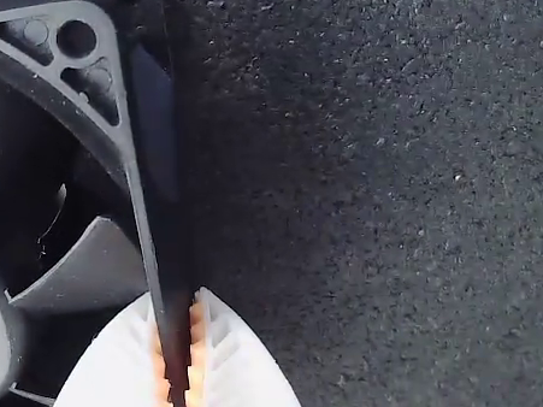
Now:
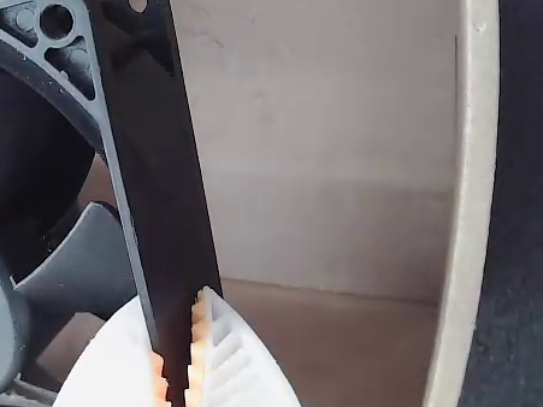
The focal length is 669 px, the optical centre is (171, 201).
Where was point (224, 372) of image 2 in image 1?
moved
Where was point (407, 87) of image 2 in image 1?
out of view
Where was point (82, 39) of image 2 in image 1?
moved
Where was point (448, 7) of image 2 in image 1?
out of view
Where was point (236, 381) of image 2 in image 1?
moved
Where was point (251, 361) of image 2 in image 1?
moved
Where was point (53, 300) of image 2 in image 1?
moved
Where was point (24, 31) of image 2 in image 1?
moved
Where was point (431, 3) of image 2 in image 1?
out of view
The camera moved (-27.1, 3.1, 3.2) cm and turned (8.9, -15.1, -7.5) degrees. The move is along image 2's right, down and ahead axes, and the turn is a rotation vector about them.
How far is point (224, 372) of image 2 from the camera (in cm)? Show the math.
In image 1: it moved, so can't triangulate
Depth ≈ 11.9 cm
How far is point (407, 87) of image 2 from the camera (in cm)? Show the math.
In image 1: out of view, so can't triangulate
Depth ≈ 18.3 cm
